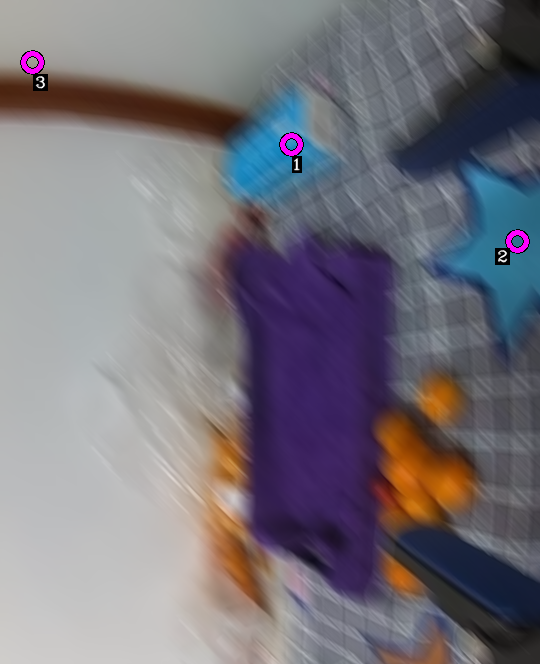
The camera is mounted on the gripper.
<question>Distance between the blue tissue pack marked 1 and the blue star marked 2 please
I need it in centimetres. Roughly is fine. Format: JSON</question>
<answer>{"answer_cm": 25}</answer>
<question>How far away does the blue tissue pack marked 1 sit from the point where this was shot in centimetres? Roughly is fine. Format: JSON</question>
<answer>{"answer_cm": 41}</answer>
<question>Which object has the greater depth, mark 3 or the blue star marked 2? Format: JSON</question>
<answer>{"answer": "mark 3"}</answer>
